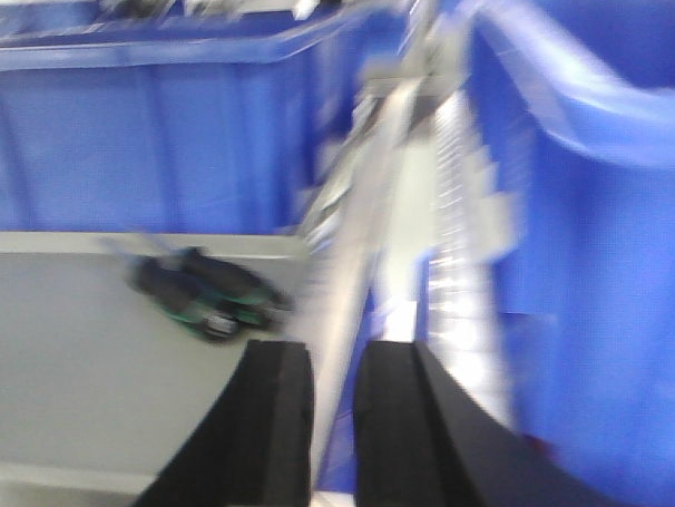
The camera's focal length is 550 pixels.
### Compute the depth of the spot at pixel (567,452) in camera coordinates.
Approximately 238 millimetres

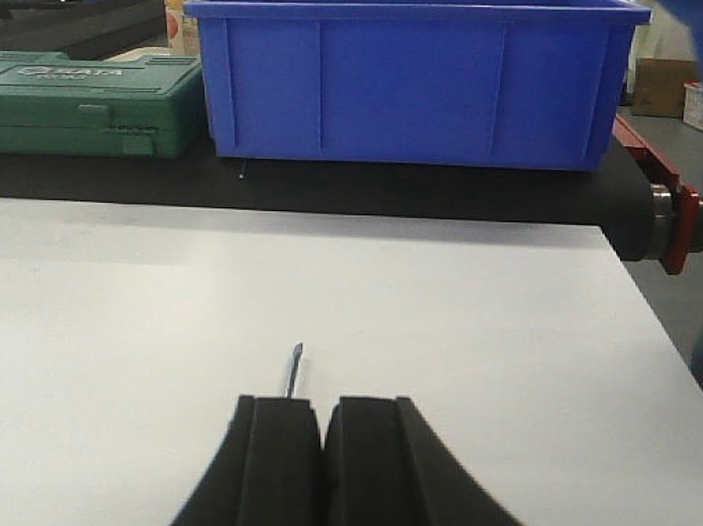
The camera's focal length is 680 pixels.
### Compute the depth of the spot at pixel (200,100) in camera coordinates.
Approximately 869 millimetres

